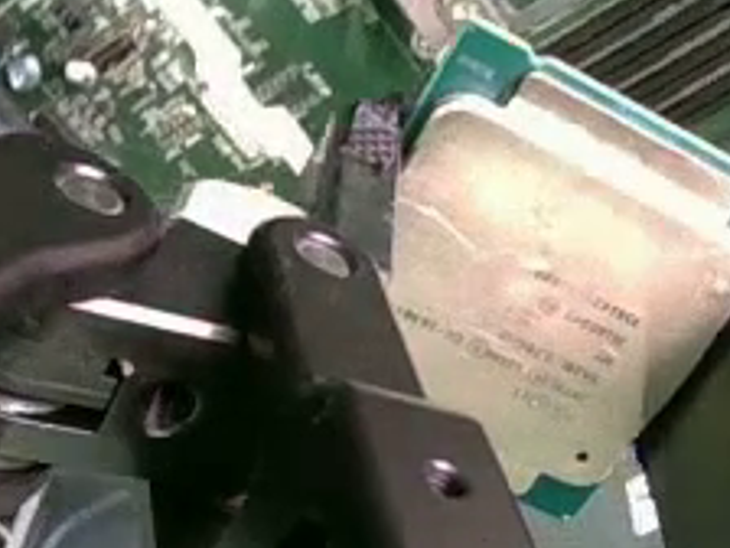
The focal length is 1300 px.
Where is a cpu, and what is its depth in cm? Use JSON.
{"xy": [571, 285], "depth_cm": 14.8}
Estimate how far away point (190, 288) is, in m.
0.111
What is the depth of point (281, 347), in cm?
10.1
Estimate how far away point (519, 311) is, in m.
0.149
